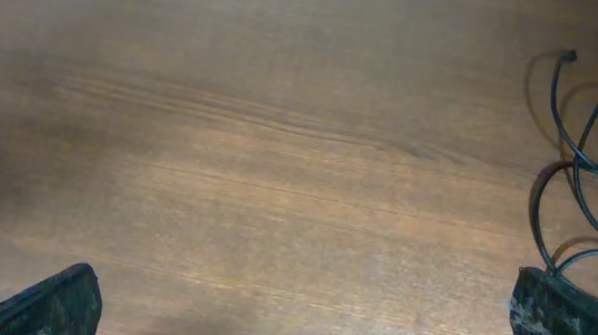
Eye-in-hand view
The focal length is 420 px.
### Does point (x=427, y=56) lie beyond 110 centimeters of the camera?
No

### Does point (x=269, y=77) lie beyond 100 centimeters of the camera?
No

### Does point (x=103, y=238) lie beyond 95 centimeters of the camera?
No

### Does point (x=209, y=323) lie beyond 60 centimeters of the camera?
No

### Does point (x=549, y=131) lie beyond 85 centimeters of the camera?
No

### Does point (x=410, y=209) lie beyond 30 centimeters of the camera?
Yes

